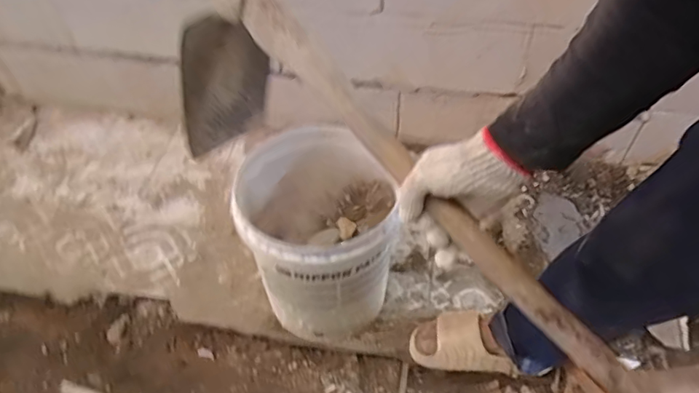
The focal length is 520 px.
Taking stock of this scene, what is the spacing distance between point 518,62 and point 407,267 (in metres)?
0.53

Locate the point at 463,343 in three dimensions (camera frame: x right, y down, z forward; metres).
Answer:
(0.223, 0.288, 1.008)

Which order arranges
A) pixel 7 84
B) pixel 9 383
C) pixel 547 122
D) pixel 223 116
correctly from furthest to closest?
pixel 7 84, pixel 9 383, pixel 223 116, pixel 547 122

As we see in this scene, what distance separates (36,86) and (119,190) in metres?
0.53

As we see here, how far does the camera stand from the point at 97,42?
4.717 ft

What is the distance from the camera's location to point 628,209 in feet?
2.18

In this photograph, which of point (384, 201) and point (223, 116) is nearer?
point (223, 116)

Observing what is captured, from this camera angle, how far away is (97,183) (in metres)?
1.39

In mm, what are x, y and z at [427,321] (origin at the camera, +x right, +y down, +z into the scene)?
(164, 261, 1080)

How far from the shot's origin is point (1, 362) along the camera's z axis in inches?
46.33

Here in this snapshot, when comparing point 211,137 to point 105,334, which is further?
point 105,334

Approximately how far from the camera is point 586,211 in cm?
124.7

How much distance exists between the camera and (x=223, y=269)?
120.9 centimetres

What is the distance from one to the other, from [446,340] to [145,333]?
0.69 metres

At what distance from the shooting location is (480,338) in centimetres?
101.0

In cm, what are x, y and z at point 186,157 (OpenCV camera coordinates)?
(-44.6, -10.6, 140.8)

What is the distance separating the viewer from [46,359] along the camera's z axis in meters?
1.18

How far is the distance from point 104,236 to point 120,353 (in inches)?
11.42

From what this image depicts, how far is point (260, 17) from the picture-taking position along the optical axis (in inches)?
23.63

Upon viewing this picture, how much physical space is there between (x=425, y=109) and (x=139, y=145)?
0.80 m

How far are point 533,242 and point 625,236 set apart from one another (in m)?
0.57

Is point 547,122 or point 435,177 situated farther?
point 435,177

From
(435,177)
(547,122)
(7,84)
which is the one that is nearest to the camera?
(547,122)
